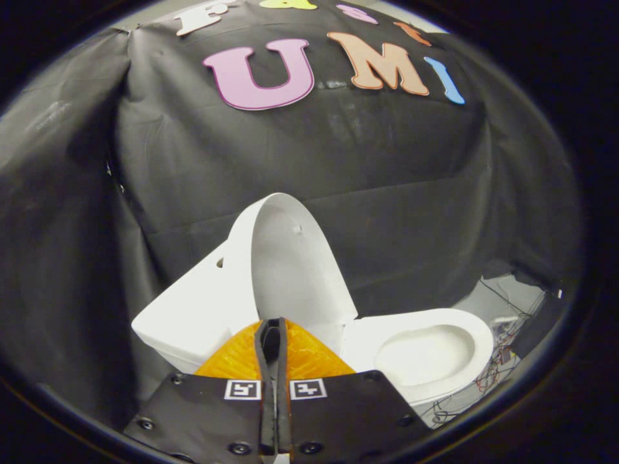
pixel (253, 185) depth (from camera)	53.2 cm
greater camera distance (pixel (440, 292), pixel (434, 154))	pixel (440, 292)
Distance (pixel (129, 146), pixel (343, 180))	64.4 cm
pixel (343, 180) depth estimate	57.9 cm
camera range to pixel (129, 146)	39.3 cm
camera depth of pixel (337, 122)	51.4 cm
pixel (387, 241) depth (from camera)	67.3 cm
